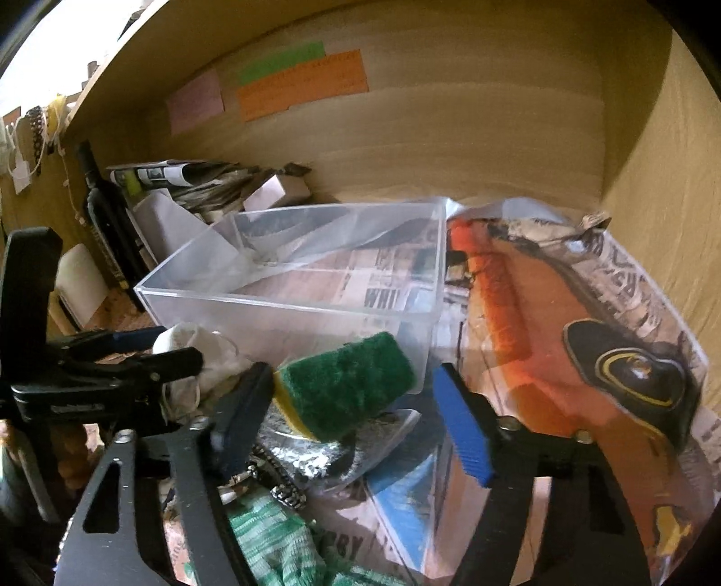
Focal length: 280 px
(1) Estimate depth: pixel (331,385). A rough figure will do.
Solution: ~11 cm
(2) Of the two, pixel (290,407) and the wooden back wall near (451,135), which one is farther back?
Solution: The wooden back wall near (451,135)
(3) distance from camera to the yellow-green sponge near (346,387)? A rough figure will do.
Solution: ~11 cm
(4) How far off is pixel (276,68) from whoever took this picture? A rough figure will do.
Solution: ~28 cm
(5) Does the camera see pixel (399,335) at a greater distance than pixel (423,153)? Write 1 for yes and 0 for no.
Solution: 0
